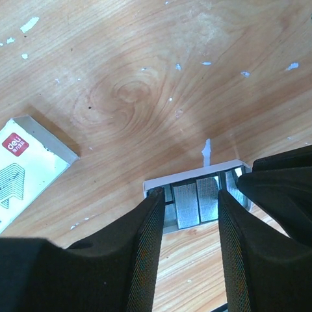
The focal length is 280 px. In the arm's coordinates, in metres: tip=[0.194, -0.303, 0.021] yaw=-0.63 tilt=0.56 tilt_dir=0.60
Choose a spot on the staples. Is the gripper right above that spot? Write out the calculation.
Staples: pixel (197, 202)
Where the gripper would land: (190, 193)
Gap right in the picture ≈ 0.004 m
Gap up in the picture ≈ -0.006 m
Picture right, in the arm's axes = (cos(yaw), sin(yaw)) = (cos(-0.63), sin(-0.63)) = (0.808, -0.589)
Picture up, in the arm's axes = (-sin(yaw), cos(yaw)) = (0.589, 0.808)
Move = gap right × picture right + gap up × picture up = 0.004 × (0.808, -0.589) + (-0.006) × (0.589, 0.808) = (0.000, -0.007) m
Target = tip + move = (0.194, -0.303) + (0.000, -0.007) = (0.194, -0.310) m
Length of the move = √(0.000² + (-0.007)²) = 0.007 m
Lined up (within 0.02 m)? 0.007 < 0.02, so yes
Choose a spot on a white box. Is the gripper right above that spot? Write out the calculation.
White box: pixel (2, 175)
Where the gripper would land: (190, 193)
Gap right in the picture ≈ -0.087 m
Gap up in the picture ≈ 0.019 m
Picture right, in the arm's axes = (cos(yaw), sin(yaw)) = (cos(-0.63), sin(-0.63)) = (0.808, -0.589)
Picture up, in the arm's axes = (-sin(yaw), cos(yaw)) = (0.589, 0.808)
Move = gap right × picture right + gap up × picture up = -0.087 × (0.808, -0.589) + 0.019 × (0.589, 0.808) = (-0.059, 0.067) m
Target = tip + move = (0.194, -0.303) + (-0.059, 0.067) = (0.135, -0.236) m
Length of the move = √((-0.059)² + 0.067²) = 0.089 m
Lined up (within 0.02 m)? 0.089 ≥ 0.02, so no
